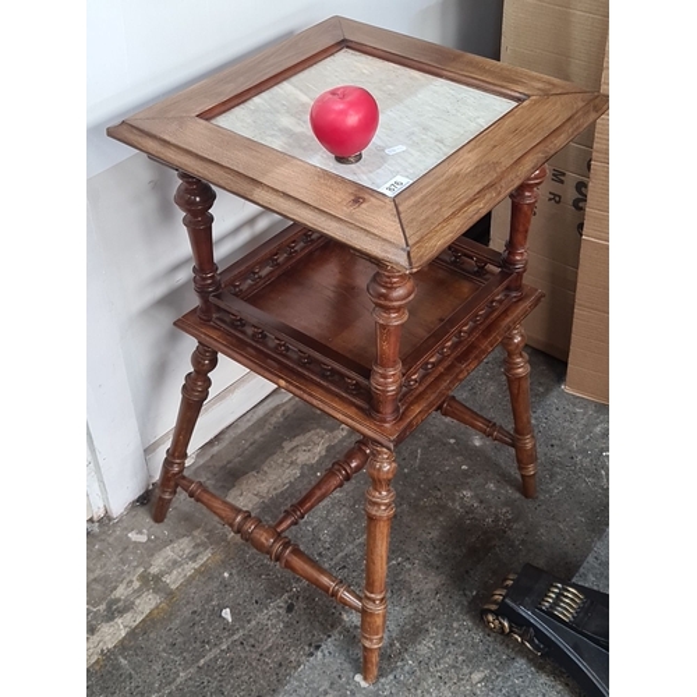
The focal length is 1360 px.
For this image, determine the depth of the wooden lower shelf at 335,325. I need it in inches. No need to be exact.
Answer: I'd say 76 inches.
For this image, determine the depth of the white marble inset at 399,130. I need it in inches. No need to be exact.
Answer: I'd say 69 inches.
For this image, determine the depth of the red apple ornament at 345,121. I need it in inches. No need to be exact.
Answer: I'd say 64 inches.
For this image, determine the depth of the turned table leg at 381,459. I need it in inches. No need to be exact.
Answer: I'd say 71 inches.
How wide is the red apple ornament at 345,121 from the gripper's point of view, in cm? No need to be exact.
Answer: About 8 centimetres across.
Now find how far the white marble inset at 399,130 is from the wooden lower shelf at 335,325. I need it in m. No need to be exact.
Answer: ~0.32 metres
